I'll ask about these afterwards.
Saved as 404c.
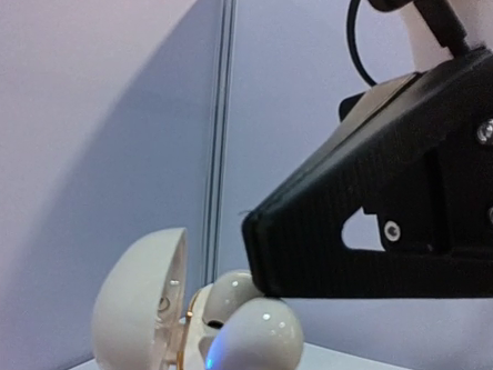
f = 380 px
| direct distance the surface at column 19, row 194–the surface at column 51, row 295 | 7 in. |
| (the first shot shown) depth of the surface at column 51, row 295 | 22 in. |
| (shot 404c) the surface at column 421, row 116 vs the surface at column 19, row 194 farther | The surface at column 19, row 194. |
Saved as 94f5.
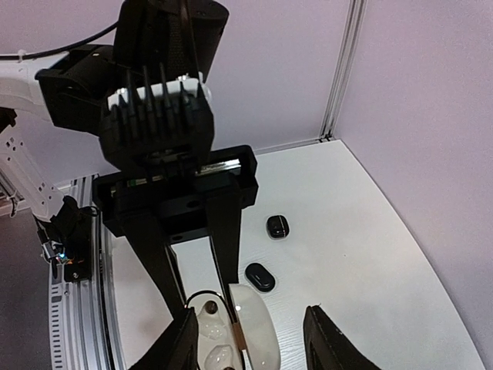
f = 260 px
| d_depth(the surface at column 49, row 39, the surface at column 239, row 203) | 9 in. |
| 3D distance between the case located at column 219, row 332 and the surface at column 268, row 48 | 24 in. |
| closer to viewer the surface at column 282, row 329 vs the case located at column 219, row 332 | The case located at column 219, row 332. |
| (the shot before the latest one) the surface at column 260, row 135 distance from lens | 36 in. |
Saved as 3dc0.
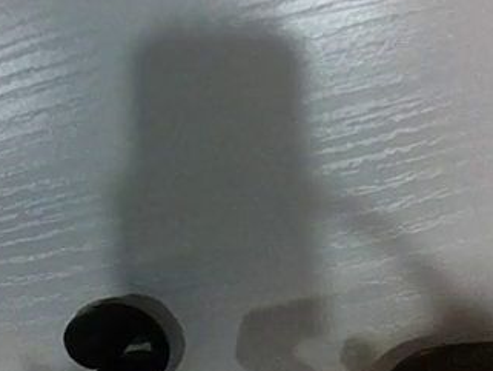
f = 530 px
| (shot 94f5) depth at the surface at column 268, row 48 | 23 in. |
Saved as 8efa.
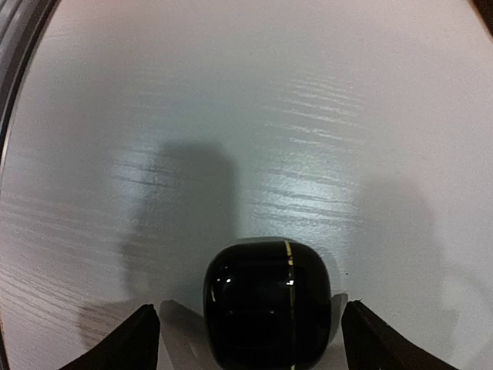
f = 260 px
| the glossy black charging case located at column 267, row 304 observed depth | 3 in. |
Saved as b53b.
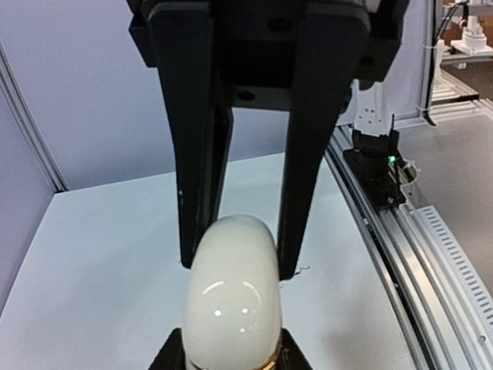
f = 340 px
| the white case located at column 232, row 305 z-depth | 3 in. |
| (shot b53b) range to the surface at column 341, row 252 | 22 in. |
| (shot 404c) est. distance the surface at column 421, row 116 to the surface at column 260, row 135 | 33 in. |
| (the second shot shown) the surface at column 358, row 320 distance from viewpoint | 17 in. |
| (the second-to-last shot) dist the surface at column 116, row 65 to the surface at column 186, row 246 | 4 in. |
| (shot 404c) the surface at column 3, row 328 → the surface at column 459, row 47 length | 25 in. |
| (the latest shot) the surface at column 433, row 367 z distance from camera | 14 in. |
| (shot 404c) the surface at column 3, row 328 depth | 18 in. |
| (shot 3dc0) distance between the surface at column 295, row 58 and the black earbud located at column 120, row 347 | 3 in. |
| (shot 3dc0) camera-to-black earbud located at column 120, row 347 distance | 5 in. |
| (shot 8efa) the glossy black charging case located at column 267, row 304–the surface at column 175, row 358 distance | 2 in. |
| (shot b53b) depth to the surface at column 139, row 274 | 23 in. |
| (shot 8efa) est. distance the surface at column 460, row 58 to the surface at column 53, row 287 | 10 in. |
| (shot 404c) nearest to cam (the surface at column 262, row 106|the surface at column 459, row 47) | The surface at column 459, row 47. |
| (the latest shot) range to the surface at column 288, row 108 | 6 in. |
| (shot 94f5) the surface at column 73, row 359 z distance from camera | 14 in. |
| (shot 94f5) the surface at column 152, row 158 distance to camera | 3 in. |
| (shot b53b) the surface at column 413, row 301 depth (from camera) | 18 in. |
